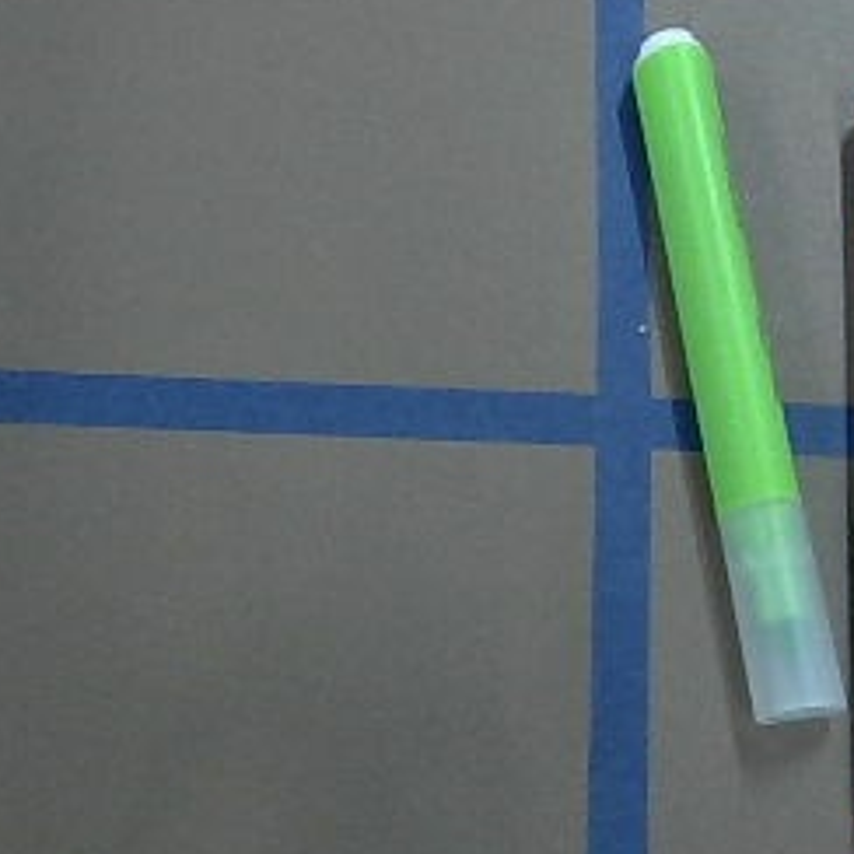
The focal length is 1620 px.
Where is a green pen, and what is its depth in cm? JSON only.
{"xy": [789, 656], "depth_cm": 26.8}
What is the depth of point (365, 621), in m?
0.278
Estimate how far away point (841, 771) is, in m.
0.271
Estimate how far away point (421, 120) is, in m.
0.320
